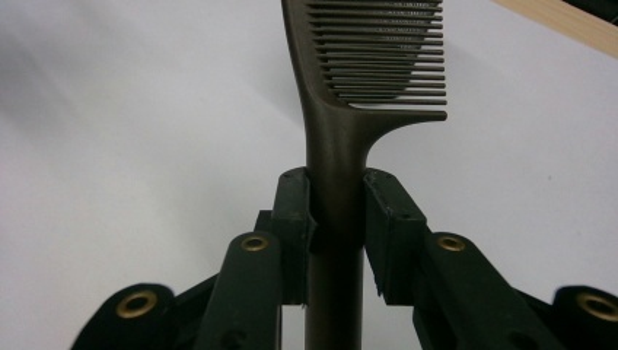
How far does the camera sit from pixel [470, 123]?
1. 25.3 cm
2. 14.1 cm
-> 1
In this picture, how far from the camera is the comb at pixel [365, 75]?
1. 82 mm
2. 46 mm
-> 1
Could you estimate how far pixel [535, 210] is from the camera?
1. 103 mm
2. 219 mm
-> 2
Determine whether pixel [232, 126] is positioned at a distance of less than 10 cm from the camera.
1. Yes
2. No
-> 2
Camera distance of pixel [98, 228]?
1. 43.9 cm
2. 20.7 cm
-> 2
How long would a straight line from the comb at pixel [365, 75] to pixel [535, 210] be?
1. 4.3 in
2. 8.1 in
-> 2
